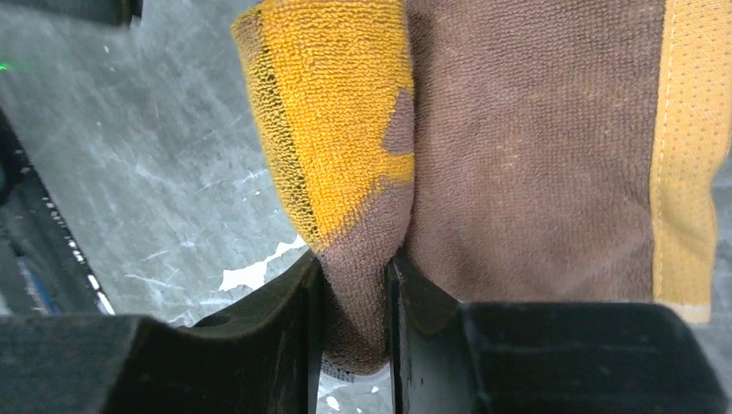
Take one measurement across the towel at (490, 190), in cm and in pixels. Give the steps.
Actual span ≈ 13.1 cm
Edges: (277, 190), (709, 190)
Span in the image = 709 - 277 = 432 px
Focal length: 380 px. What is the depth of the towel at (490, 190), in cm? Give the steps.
Depth = focal length × actual span / span in the image = 380 × 13.1 / 432 = 11.5 cm
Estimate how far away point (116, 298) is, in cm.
25.7
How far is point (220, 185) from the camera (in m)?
0.20
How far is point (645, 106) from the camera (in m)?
0.11
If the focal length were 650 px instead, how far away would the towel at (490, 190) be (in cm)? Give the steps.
Depth = focal length × actual span / span in the image = 650 × 13.1 / 432 = 19.7 cm
